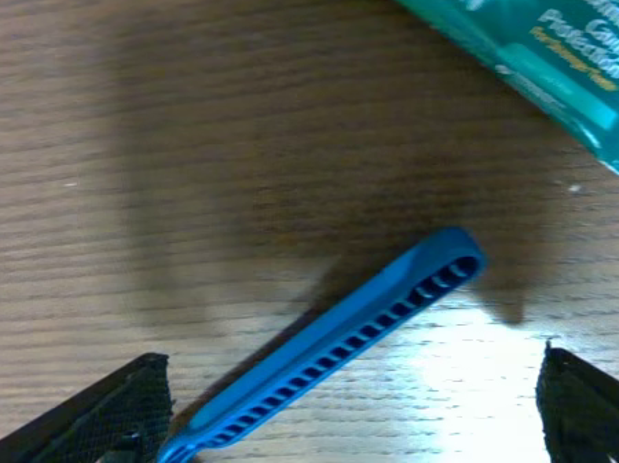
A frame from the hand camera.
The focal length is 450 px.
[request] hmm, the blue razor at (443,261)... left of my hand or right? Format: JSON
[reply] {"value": "right"}
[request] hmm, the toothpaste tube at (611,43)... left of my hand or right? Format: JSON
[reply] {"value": "right"}
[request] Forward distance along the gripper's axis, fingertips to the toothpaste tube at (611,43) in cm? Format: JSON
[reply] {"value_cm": 1.6}
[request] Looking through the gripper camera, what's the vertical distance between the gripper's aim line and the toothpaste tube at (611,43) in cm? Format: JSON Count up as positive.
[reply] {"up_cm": 6.5}
